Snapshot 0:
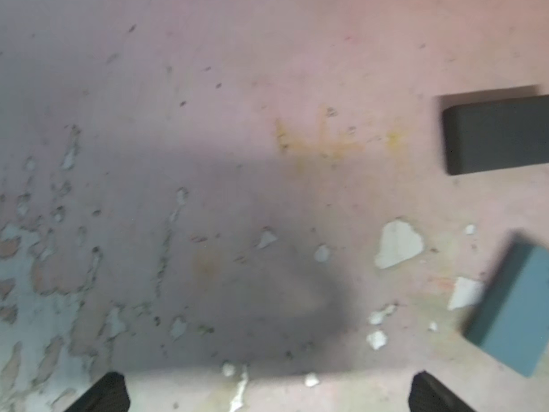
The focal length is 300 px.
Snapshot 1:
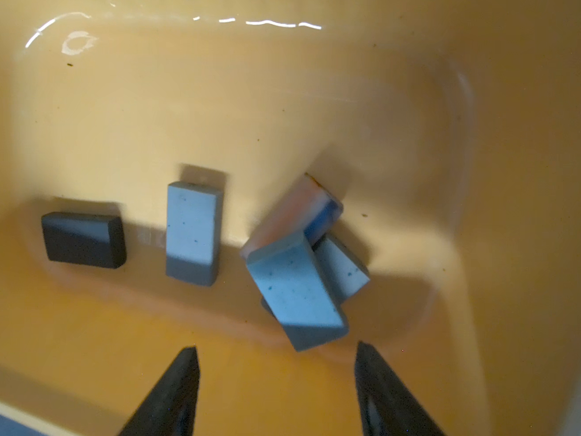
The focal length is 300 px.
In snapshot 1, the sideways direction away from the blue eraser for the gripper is right.
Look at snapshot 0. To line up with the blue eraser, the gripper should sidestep right.
